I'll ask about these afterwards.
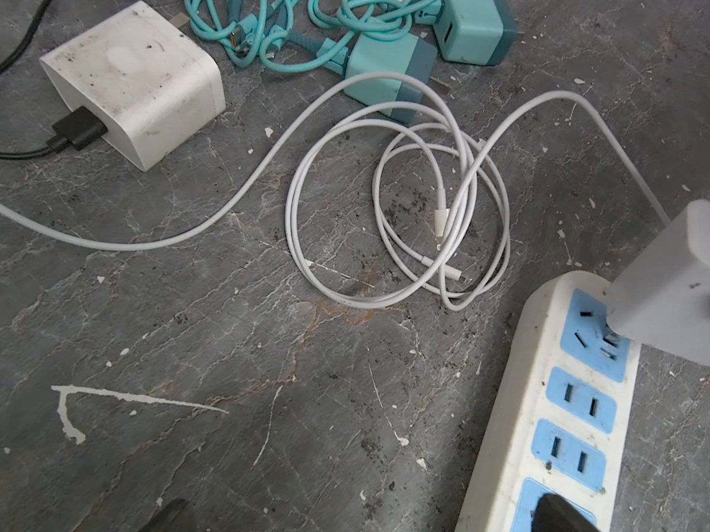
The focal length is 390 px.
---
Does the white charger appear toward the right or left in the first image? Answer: Left.
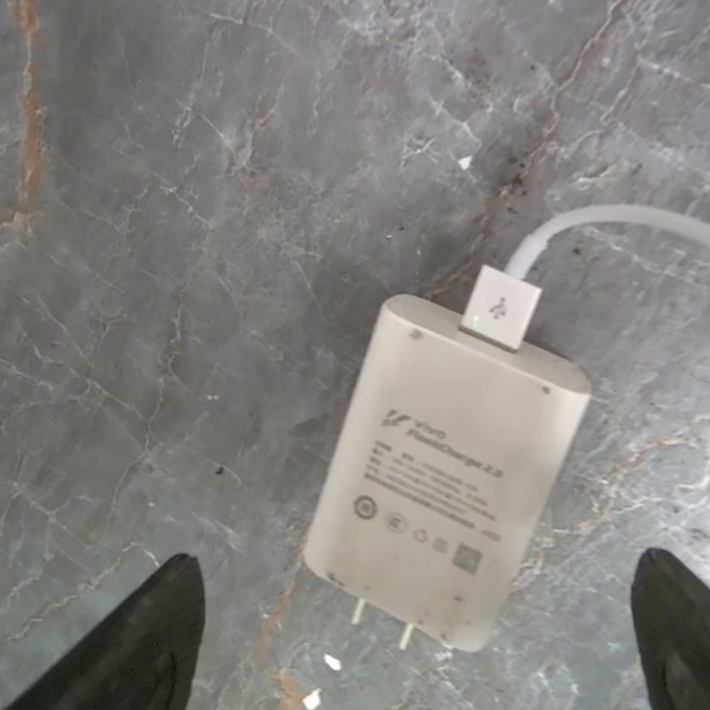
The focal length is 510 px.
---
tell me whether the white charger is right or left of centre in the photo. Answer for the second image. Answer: Right.
